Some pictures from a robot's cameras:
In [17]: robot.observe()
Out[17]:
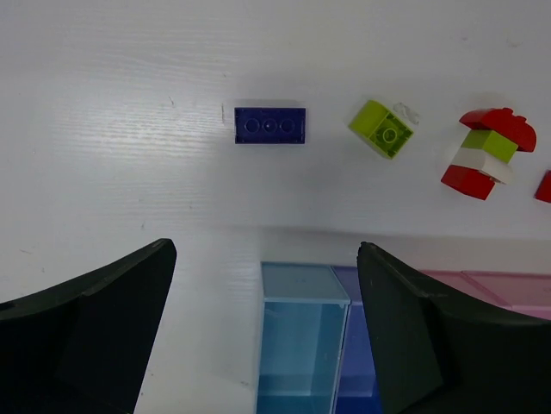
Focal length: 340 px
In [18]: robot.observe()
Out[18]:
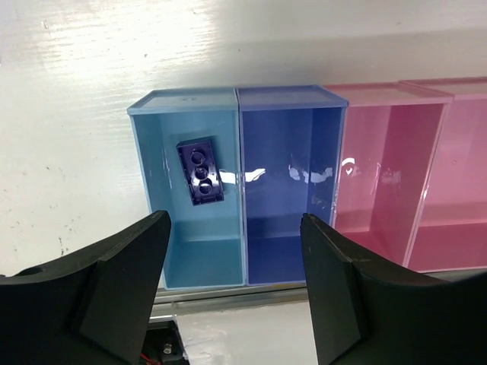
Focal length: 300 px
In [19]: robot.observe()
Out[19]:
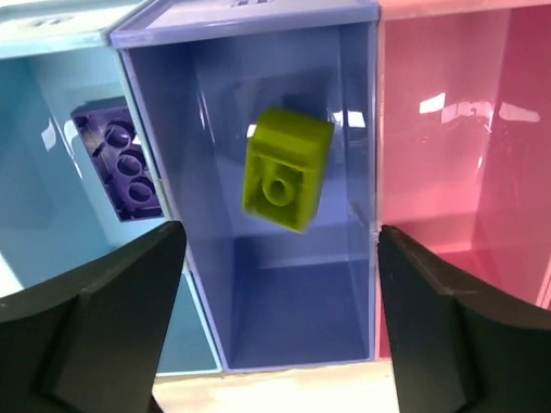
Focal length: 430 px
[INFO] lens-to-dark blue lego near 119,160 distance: 21 centimeters.
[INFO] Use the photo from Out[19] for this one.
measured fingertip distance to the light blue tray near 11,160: 12 centimeters.
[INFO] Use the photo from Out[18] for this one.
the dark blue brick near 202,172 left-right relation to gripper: Left.
